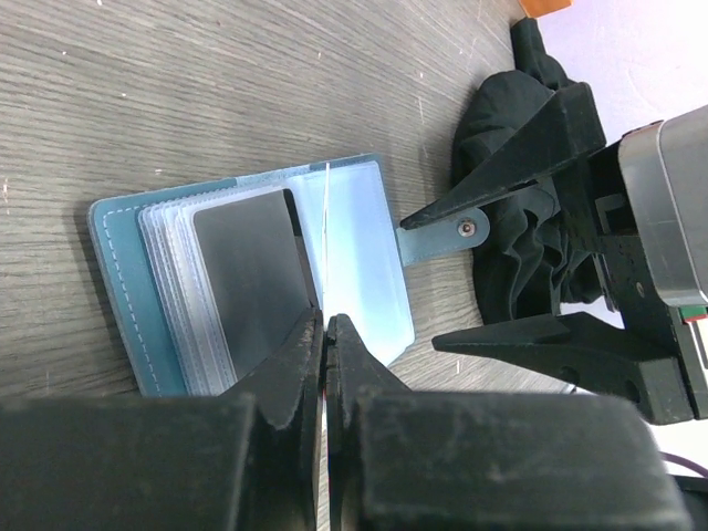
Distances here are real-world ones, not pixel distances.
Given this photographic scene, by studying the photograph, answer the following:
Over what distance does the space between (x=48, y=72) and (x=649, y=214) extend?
14.9 cm

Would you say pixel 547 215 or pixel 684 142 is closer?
pixel 684 142

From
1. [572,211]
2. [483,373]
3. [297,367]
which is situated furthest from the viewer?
[483,373]

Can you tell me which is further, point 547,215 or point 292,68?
point 547,215

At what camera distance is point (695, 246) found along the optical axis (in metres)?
0.102

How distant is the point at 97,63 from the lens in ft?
0.426

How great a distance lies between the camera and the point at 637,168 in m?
0.107

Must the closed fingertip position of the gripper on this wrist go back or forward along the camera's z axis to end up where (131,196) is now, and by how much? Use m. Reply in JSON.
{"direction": "back", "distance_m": 0.023}

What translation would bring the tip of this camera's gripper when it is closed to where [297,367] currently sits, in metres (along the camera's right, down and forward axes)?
(-0.002, 0.002, -0.052)

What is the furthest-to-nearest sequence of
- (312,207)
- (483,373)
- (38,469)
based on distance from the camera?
(483,373), (312,207), (38,469)

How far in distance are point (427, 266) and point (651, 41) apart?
0.494 meters

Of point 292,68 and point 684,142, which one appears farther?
point 292,68

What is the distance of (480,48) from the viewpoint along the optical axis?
0.420 metres

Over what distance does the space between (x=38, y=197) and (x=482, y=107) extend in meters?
0.319

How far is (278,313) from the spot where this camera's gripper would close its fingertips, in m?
0.018

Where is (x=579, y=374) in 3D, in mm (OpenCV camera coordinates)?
(87, 42, 189)

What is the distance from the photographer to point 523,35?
507 millimetres

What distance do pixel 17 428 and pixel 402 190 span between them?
0.844ft

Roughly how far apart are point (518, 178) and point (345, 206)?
69mm

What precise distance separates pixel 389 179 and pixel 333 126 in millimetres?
55

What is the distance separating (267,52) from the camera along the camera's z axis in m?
0.189

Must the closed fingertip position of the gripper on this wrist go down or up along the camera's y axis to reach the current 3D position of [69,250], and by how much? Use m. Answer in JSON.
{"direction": "up", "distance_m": 0.023}

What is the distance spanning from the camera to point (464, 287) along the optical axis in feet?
1.133

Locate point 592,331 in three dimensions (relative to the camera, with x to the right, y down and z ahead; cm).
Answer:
(9.7, 2.7, 19.9)

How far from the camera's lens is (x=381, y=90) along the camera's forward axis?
0.265 meters

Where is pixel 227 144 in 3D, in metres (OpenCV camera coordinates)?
(-0.045, -0.043, 0.168)

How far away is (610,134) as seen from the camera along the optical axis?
61.8 cm
